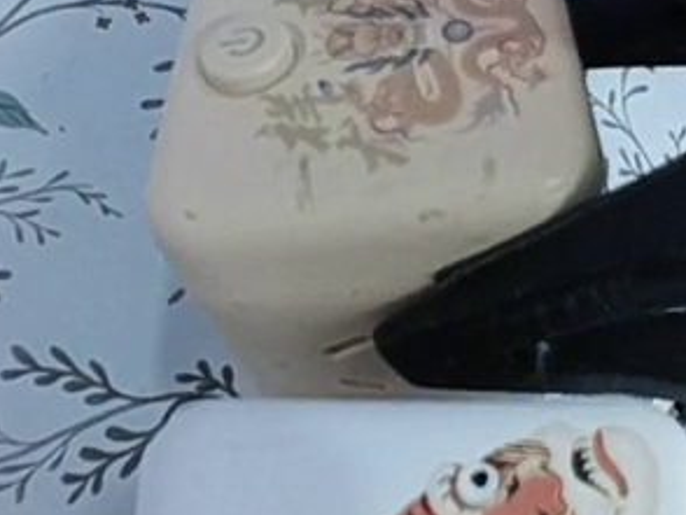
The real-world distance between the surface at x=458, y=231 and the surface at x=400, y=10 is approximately 3.5 centimeters.
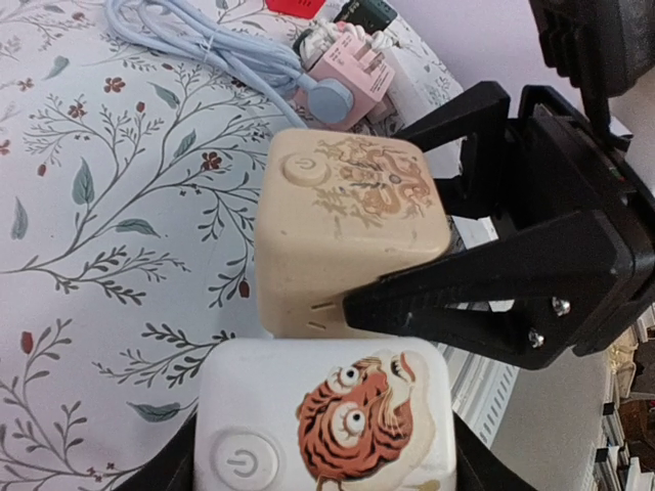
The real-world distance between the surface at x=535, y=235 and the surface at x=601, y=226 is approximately 1.9 centimeters.
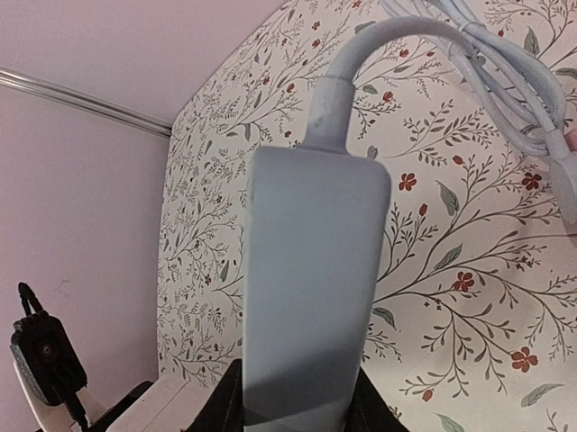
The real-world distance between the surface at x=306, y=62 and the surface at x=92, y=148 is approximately 56.7 centimeters.
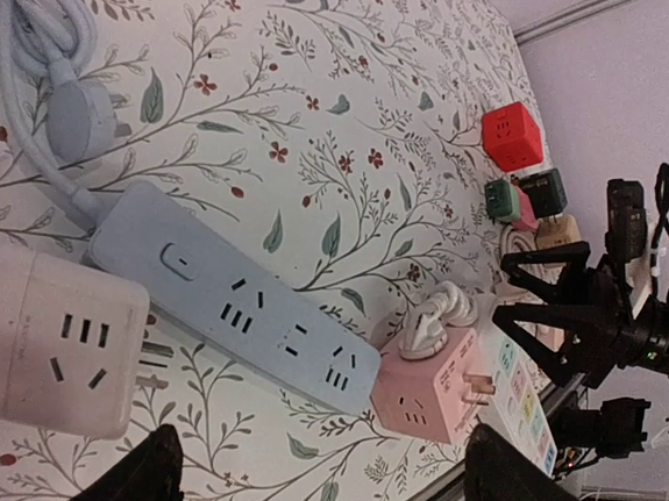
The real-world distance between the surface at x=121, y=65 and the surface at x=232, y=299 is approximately 14.1 centimeters.
